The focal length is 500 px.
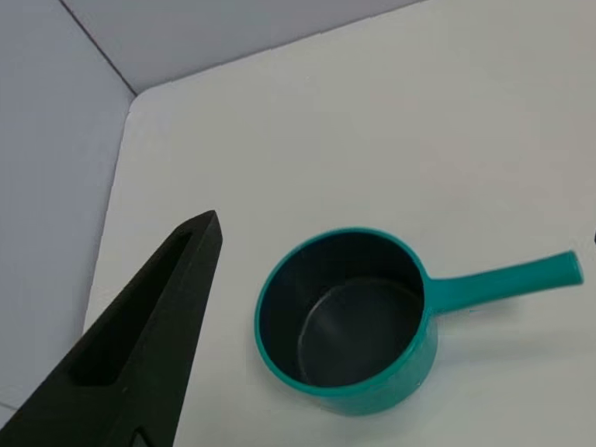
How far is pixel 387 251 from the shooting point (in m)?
0.331

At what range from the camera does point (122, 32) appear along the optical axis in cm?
61.3

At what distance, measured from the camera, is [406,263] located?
319 mm

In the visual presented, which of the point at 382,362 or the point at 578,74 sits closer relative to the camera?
the point at 382,362

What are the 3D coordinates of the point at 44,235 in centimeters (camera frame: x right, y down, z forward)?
(-21.8, 1.2, 47.7)

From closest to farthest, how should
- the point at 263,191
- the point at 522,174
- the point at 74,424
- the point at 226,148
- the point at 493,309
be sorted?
the point at 74,424 → the point at 493,309 → the point at 522,174 → the point at 263,191 → the point at 226,148

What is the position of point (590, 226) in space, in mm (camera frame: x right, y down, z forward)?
(213, 1, 337)

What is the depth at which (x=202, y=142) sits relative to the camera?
568 millimetres

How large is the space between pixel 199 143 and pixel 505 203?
0.337 meters

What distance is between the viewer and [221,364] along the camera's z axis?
392 millimetres

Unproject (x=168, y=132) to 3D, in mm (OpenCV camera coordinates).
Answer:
(-143, -102, 603)

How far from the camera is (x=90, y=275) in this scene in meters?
0.515

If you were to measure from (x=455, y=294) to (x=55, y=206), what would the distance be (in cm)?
38.5

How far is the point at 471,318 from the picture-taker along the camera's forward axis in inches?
13.10

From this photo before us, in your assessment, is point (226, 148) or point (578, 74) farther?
point (226, 148)

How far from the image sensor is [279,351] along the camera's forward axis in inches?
13.17

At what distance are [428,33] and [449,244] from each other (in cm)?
28.0

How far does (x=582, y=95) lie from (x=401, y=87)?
0.568 feet

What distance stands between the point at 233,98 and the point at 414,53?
21.0 cm

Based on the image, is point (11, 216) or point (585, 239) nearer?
point (585, 239)

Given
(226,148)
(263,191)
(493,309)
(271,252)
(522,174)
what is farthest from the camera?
(226,148)

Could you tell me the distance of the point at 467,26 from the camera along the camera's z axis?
0.525 m

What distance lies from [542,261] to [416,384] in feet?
0.377
